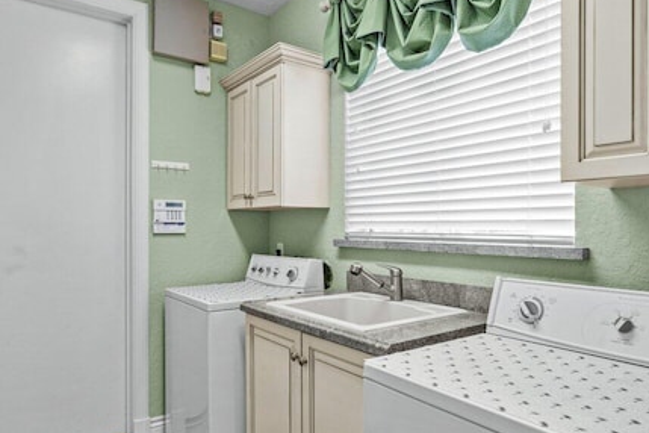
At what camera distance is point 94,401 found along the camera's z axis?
96.4 inches

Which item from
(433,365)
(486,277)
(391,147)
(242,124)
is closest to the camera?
(433,365)

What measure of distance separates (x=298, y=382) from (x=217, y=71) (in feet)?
6.55

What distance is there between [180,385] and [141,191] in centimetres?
106

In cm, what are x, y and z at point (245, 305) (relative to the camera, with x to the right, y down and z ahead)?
(-33, 38, 194)

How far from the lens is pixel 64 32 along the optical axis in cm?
241

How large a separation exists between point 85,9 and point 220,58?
0.74 meters

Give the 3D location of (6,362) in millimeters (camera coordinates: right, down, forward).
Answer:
(-1560, 717, 2214)

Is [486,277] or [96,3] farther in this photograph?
[96,3]

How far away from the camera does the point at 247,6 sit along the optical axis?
2934 mm

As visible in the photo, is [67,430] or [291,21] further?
[291,21]

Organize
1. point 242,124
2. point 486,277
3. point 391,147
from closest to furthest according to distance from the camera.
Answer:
point 486,277
point 391,147
point 242,124

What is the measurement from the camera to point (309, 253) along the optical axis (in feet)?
8.64

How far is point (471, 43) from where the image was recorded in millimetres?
1691

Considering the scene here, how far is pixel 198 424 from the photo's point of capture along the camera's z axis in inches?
82.0

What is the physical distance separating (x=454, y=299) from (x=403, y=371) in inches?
31.2

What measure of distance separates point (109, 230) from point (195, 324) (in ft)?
2.69

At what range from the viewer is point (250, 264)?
2.86 meters

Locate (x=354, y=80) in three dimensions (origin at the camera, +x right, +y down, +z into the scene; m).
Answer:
(0.14, -0.64, 2.23)

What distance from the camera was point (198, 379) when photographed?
2089mm

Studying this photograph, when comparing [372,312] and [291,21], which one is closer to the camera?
[372,312]

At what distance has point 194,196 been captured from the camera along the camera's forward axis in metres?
2.74

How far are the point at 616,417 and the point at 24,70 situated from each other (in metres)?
2.72
